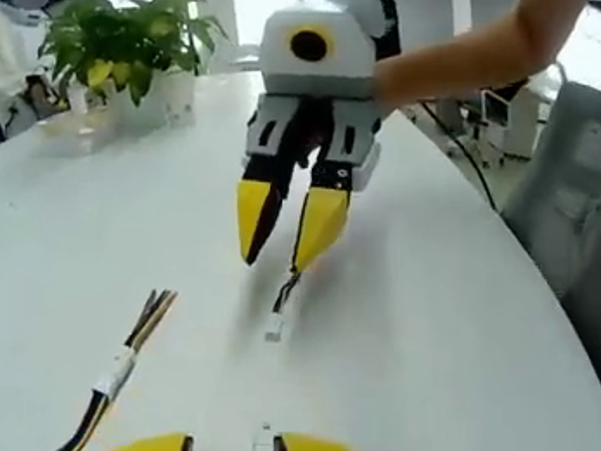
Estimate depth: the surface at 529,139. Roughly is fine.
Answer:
I'd estimate 125 inches.
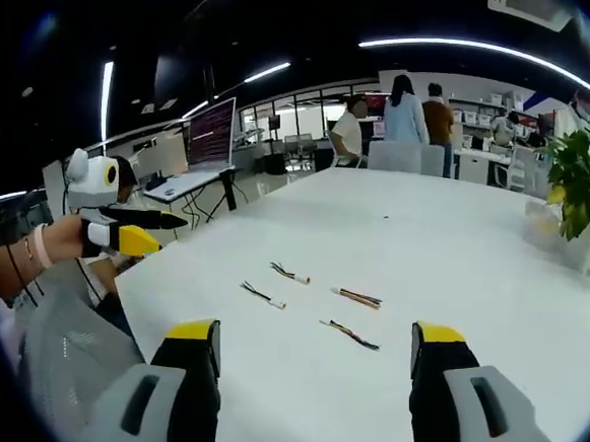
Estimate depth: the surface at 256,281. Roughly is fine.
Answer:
I'd estimate 15 inches.
